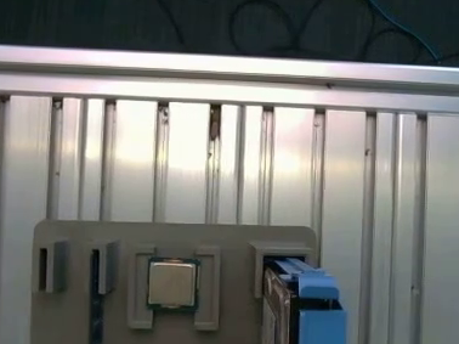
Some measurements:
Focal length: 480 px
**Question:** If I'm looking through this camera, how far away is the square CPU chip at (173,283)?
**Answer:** 34.1 centimetres.

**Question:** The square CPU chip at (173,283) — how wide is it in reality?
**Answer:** roughly 3.4 centimetres

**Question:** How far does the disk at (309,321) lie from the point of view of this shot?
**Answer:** 20.5 centimetres from the camera.

